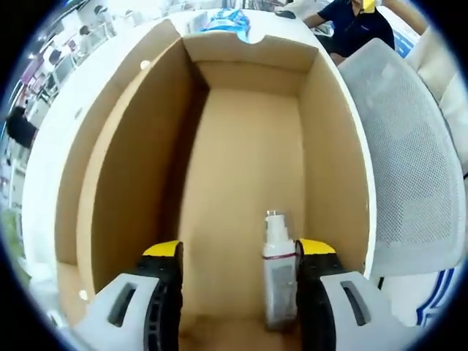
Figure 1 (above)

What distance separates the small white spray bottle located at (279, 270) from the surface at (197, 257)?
about 7.6 cm
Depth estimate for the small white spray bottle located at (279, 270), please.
about 10.2 cm
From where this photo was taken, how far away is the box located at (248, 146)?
about 16.6 cm
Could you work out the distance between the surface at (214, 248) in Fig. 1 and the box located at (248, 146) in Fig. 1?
about 11.1 cm
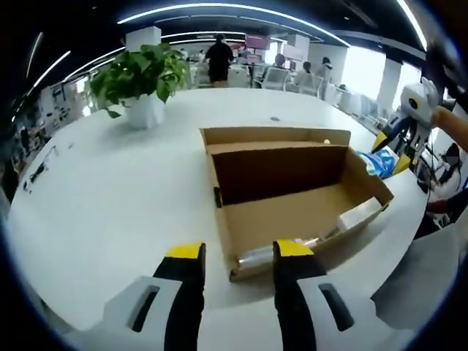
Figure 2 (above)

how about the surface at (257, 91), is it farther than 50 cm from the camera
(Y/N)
Y
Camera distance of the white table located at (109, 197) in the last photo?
about 23.4 cm
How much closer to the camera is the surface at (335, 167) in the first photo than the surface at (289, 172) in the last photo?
16.7 cm
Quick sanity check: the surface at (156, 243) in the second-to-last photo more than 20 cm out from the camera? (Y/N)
N
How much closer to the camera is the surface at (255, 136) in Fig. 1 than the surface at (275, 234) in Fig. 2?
4.6 cm
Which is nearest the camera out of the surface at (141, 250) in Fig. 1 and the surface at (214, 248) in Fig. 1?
the surface at (141, 250) in Fig. 1
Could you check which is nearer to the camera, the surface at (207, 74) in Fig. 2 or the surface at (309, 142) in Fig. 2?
the surface at (309, 142) in Fig. 2
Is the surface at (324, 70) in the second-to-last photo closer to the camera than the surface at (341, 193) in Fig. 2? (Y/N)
Y
